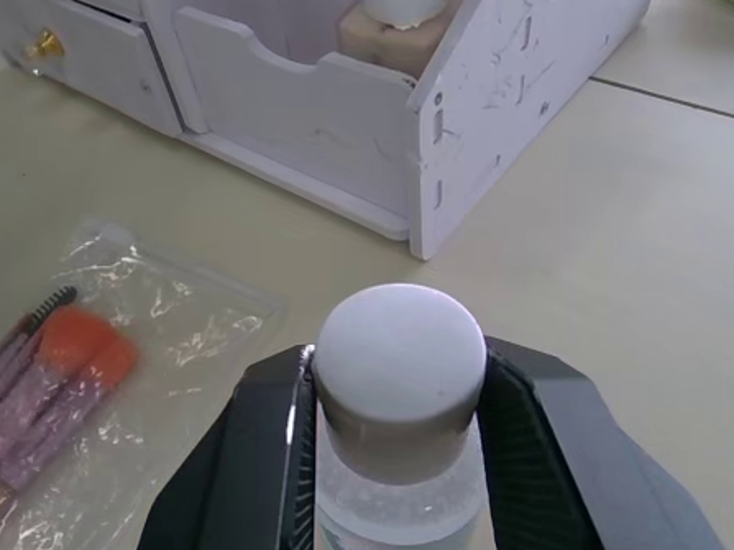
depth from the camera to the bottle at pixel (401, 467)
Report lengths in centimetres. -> 9.2
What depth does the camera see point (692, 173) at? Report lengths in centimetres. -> 24.6
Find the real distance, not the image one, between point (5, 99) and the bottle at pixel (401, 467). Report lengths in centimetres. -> 32.9
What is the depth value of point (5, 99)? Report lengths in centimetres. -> 32.9
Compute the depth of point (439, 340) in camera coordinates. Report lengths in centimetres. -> 9.0
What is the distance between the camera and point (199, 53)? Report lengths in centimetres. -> 23.4
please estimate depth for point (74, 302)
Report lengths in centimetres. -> 23.0
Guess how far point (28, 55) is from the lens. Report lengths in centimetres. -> 29.1
